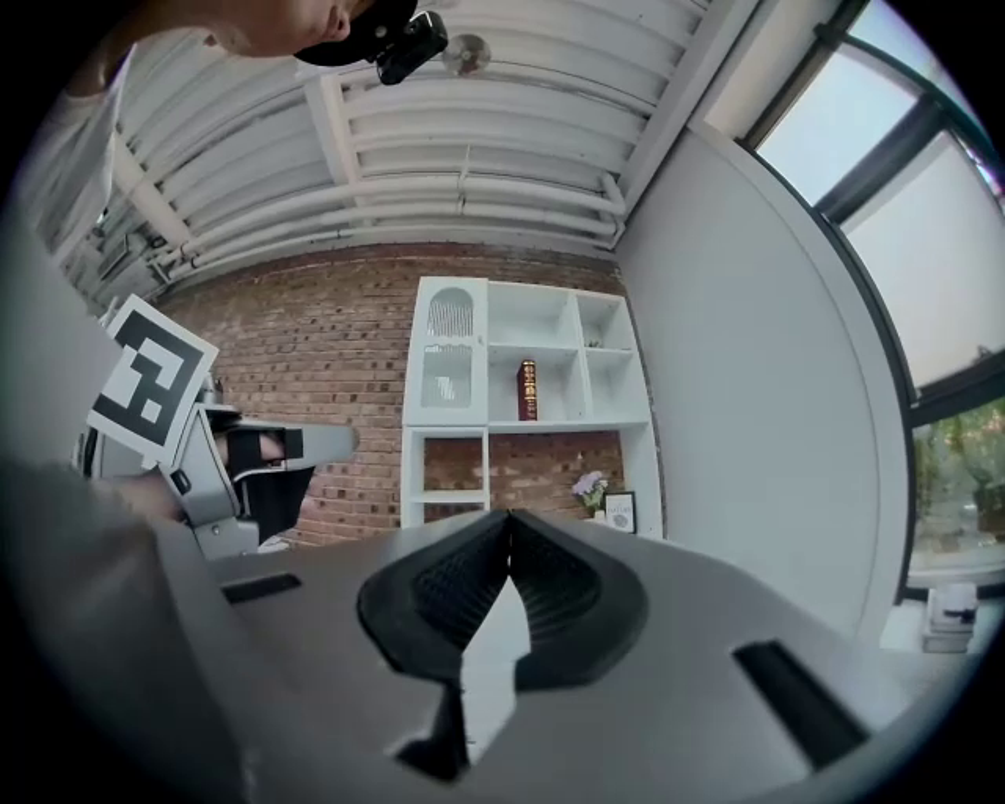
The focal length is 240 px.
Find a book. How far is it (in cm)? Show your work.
Pixel: (528, 390)
Opposite edges: (526, 360), (528, 419)
Apparent size = √((528 - 526)² + (419 - 360)²) = 59 px
True size ≈ 25.1 cm
Depth = focal length · true size / apparent size = 240 · 25.1 / 59 = 102.1 cm
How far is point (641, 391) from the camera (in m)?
0.959
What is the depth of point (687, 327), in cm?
101.0
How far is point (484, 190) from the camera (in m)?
1.044
